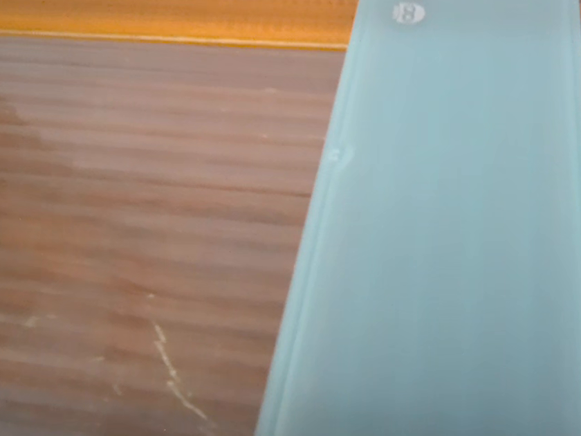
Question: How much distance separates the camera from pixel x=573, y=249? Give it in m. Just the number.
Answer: 0.103

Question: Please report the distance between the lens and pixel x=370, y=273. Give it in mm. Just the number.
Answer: 115

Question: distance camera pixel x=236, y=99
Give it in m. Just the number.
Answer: 0.198

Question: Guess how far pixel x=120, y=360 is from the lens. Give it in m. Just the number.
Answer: 0.158

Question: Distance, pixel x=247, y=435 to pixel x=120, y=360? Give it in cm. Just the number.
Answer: 4.8

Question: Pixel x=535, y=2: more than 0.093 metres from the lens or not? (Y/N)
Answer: Y

